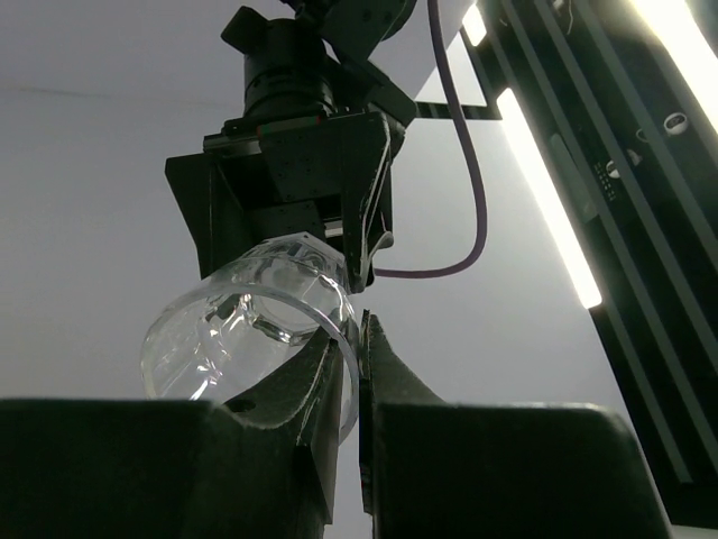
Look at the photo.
The z-distance from the camera to the spot at (x=559, y=487) is 3.0 centimetres.
The estimated distance from the spot at (x=559, y=487) to the spot at (x=176, y=90) is 91.8 centimetres.
As far as I can tell, the spot at (x=176, y=90) is 80.2 centimetres from the camera.
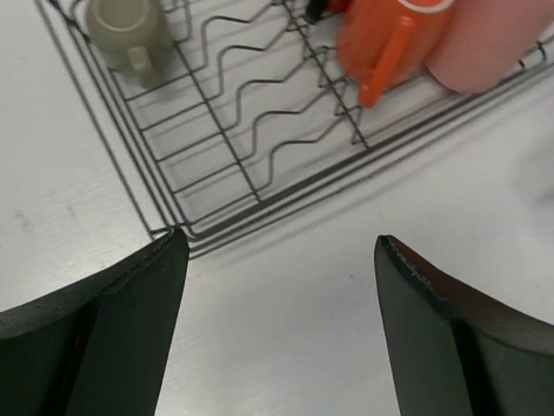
The z-distance from the camera to the spot at (x=334, y=236) is 41.7 centimetres.
The estimated distance from the spot at (x=346, y=82) to the spot at (x=232, y=91) is 11.1 centimetres.
As far as I can tell, the spot at (x=527, y=5) is 31.4 centimetres from the camera.
